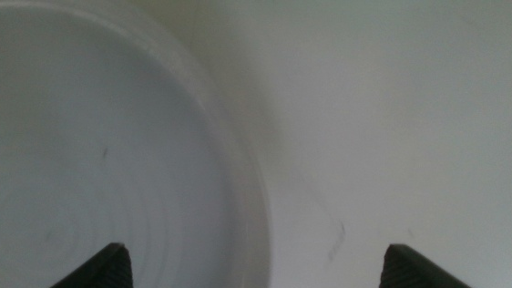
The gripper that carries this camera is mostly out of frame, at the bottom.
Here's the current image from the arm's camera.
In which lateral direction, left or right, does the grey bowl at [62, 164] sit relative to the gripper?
left
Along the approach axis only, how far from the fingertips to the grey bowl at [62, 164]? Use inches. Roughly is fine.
2
